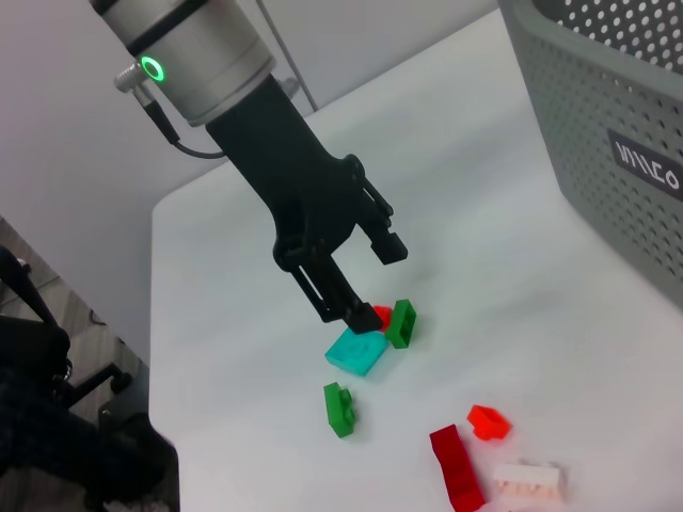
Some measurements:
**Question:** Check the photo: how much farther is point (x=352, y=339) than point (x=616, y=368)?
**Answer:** 3.6 inches

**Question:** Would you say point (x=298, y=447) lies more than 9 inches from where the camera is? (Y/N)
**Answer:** Y

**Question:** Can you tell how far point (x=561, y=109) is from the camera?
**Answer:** 14.1 inches

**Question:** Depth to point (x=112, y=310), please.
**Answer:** 34.4 inches

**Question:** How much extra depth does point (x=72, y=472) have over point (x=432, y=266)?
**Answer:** 36.8 inches

